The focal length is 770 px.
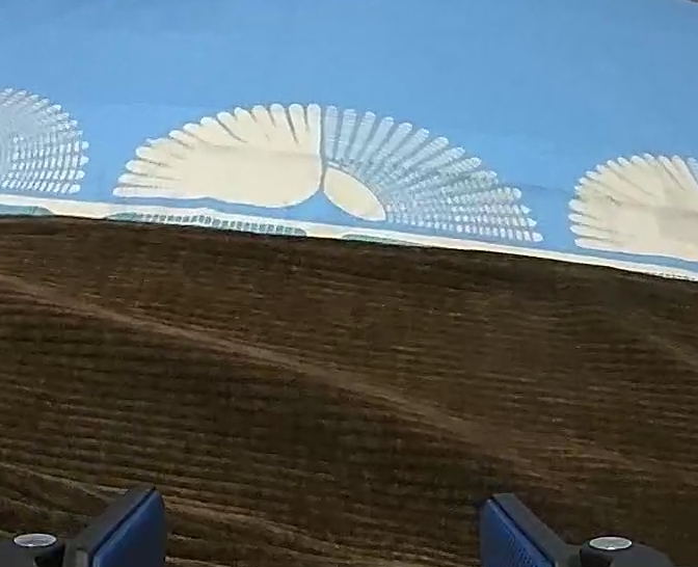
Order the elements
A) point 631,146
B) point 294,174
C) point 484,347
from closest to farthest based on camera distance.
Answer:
point 484,347 → point 294,174 → point 631,146

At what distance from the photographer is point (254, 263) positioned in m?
0.425

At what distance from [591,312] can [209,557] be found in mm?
258

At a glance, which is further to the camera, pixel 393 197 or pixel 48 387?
pixel 393 197

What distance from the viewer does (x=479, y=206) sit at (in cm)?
50.7

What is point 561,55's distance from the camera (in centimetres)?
73.7

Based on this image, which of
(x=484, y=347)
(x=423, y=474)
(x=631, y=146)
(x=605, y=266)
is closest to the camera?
(x=423, y=474)

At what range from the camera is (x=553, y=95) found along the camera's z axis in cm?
66.4

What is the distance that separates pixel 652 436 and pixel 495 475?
0.332 ft

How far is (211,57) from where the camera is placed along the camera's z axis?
65.6 cm

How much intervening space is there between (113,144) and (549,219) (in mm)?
307

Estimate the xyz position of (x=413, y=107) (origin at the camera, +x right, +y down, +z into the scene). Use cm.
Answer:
(5.2, -14.1, 61.0)

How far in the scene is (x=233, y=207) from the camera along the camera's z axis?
484 millimetres

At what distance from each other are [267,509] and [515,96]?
1.520ft

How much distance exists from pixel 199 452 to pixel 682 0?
953mm

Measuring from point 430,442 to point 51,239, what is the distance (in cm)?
24.2

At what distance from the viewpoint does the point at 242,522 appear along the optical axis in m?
0.283

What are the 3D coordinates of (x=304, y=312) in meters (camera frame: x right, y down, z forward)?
(-0.023, 0.015, 0.404)

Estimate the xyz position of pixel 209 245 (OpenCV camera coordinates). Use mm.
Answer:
(-78, -21, 429)

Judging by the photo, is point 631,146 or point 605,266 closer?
point 605,266

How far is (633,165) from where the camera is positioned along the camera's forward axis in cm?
57.6

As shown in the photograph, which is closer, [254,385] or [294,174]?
[254,385]

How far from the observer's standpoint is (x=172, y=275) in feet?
1.345
